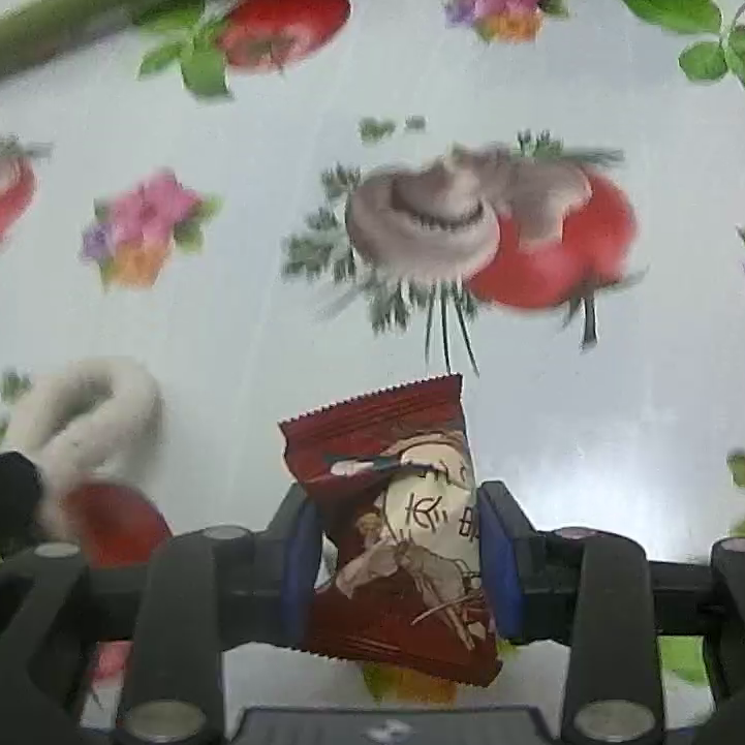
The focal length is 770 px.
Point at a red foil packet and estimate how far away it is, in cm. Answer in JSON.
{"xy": [382, 463], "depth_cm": 15.0}
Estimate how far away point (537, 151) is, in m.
0.278
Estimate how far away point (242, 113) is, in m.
0.315
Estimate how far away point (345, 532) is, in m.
0.143
